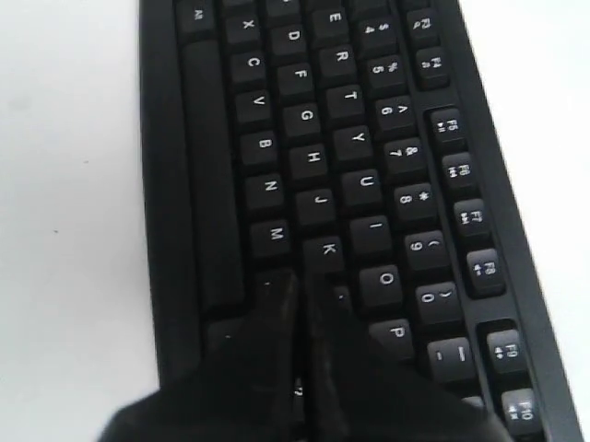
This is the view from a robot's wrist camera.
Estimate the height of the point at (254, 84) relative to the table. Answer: Its height is 1.8 cm.
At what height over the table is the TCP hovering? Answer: I'd estimate 6.5 cm.
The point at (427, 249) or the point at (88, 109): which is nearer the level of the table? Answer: It's the point at (88, 109).
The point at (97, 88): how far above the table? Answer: It's 0.0 cm up.
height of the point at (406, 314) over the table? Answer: Its height is 1.8 cm.
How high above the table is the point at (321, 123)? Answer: Its height is 1.7 cm.
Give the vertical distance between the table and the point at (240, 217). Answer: It's 1.8 cm up.
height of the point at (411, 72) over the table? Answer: It's 1.8 cm up.
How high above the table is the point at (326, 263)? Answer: Its height is 2.0 cm.
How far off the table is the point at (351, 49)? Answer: It's 2.0 cm up.
